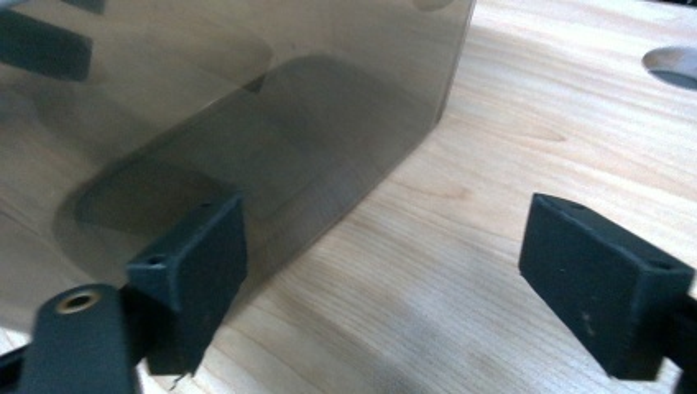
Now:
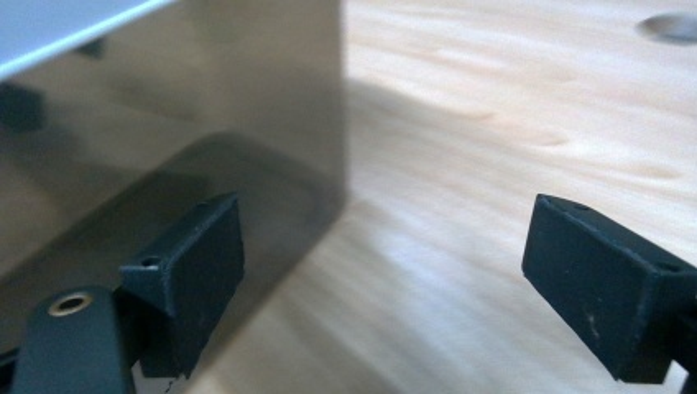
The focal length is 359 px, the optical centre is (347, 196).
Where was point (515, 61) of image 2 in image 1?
[494, 107]
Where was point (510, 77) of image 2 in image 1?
[488, 132]
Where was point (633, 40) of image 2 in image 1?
[632, 83]
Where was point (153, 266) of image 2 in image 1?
on the gripper
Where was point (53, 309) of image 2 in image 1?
on the gripper
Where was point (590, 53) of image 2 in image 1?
[584, 99]
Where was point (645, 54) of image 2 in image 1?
[647, 106]
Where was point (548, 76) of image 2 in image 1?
[534, 132]
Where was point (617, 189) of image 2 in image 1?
hidden
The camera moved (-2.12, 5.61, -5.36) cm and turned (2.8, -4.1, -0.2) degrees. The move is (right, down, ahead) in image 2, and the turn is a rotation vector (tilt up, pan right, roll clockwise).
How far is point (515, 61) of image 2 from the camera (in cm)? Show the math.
In image 1: (494, 107)
Lens distortion: small
Corrected for the turn = (494, 107) rotated by (-2.8, 4.1, 0.2) degrees = (523, 123)
Shift in y = 123 - 61 = 62 px
Pixels from centre = 123 - 196 = -73 px
Depth = (focal length × move down - pixels from centre × move ahead) / shift = (359 × 5.61 - (-73) × (-5.36)) / 62 = (2013.99 - 391.28) / 62 = 1622.71 / 62 = 26.2 cm
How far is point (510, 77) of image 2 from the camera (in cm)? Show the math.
In image 1: (488, 132)
Lens distortion: small
Corrected for the turn = (488, 132) rotated by (-2.8, 4.1, 0.2) degrees = (518, 149)
Shift in y = 149 - 77 = 72 px
Pixels from centre = 149 - 196 = -47 px
Depth = (focal length × move down - pixels from centre × move ahead) / shift = (359 × 5.61 - (-47) × (-5.36)) / 72 = (2013.99 - 251.92) / 72 = 1762.07 / 72 = 24.5 cm
